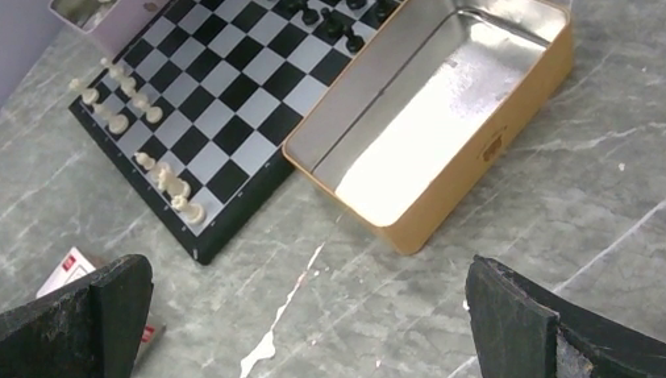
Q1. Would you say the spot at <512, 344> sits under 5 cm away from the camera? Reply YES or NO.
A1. NO

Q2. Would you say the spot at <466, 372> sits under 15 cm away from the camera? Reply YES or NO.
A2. NO

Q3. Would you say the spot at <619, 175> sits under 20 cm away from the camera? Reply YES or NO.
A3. NO

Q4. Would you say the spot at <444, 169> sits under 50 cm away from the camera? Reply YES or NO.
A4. YES

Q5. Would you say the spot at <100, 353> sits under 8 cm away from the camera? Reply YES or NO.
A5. NO

